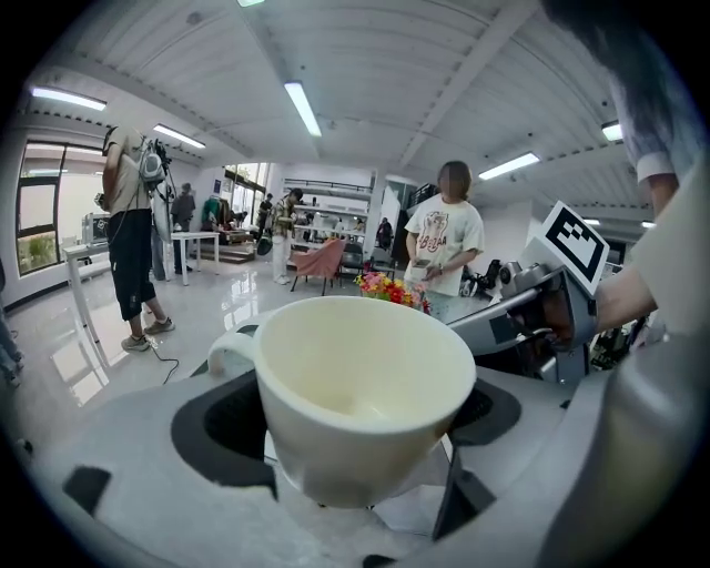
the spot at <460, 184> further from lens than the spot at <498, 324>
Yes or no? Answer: yes
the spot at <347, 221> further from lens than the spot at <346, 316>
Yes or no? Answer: yes
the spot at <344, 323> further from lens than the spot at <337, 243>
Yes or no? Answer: no
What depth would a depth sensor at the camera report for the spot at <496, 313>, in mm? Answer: roughly 102 millimeters
